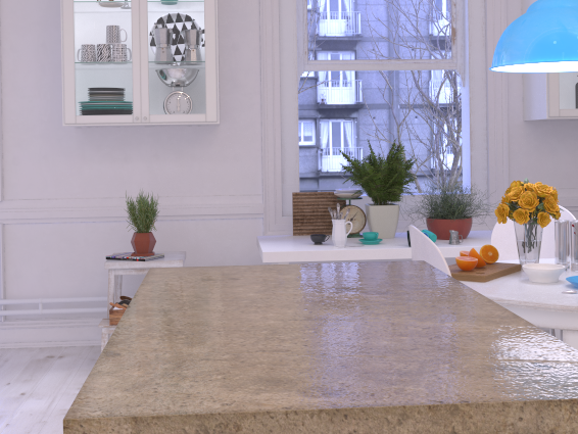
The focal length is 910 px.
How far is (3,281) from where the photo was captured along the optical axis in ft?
16.9

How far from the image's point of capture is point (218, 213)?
17.1 ft

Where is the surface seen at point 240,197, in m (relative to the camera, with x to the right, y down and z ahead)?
(-0.28, -0.11, 5.24)

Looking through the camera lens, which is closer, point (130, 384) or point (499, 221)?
point (130, 384)

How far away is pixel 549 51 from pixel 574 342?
1.13 metres

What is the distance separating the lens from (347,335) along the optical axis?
1371 millimetres

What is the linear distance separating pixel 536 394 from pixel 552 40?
2.52m

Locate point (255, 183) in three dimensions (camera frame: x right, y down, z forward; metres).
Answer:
(-0.19, -0.20, 5.25)

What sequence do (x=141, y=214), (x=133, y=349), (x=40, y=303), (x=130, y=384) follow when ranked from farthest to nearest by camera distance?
(x=40, y=303) → (x=141, y=214) → (x=133, y=349) → (x=130, y=384)

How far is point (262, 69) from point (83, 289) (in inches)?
63.9

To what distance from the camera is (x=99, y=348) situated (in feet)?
16.8

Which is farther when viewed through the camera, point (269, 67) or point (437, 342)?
point (269, 67)

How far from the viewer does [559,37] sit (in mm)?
3307

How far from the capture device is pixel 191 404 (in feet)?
3.37

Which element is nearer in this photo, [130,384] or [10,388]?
[130,384]

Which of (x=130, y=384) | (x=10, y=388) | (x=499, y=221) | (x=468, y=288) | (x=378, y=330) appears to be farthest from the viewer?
(x=10, y=388)

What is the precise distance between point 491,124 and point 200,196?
1.76m

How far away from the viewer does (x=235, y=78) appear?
5187 mm

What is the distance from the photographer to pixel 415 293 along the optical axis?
1728 millimetres

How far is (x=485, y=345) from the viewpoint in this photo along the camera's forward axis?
4.23 ft

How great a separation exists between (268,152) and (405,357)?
4054 mm

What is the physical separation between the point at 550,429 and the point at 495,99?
14.7 ft

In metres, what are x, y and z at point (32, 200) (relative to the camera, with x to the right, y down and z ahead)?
(-1.46, -0.09, 5.16)
